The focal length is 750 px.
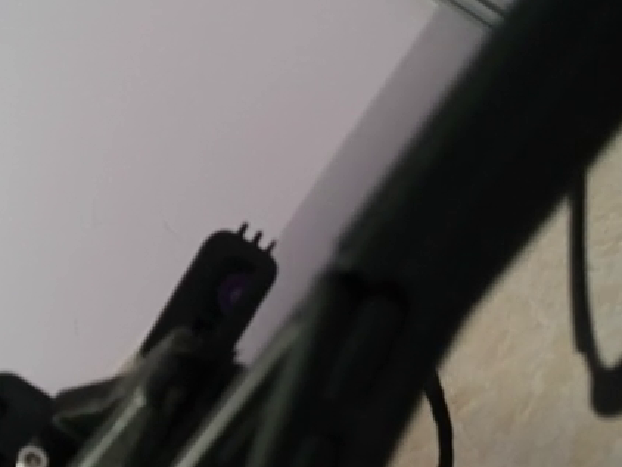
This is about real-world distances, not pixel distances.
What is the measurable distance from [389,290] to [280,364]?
1.3 cm

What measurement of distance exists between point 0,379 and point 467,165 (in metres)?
0.148

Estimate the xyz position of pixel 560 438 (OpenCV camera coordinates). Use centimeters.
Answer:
(18.8, 15.2, 53.8)

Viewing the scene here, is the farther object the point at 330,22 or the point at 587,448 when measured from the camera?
the point at 330,22

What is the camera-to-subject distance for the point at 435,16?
873mm

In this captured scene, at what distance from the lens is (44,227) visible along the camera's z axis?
71.3 cm

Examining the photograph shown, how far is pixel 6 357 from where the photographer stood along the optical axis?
0.692 m

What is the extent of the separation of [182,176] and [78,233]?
0.394 feet

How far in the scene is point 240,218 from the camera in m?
0.780

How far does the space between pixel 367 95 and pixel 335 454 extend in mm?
795

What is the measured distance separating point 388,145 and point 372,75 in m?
0.081

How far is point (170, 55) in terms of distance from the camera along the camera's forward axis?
0.766 m

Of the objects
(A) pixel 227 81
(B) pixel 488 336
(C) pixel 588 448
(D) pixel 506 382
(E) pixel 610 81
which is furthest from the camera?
(A) pixel 227 81

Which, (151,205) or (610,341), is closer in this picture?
(610,341)

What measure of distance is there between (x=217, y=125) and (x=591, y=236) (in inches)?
15.28

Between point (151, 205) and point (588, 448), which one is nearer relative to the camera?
point (588, 448)

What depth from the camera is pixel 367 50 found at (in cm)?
84.1

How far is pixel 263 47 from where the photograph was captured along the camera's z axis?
0.801 m

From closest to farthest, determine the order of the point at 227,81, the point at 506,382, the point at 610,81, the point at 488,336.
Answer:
the point at 610,81, the point at 506,382, the point at 488,336, the point at 227,81

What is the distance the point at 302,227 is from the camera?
31.54 inches

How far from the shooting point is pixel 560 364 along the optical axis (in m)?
0.587

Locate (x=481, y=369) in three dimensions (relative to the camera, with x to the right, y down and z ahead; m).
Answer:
(0.159, 0.126, 0.688)

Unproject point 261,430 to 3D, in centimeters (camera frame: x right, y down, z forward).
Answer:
(-0.4, 1.8, 6.5)
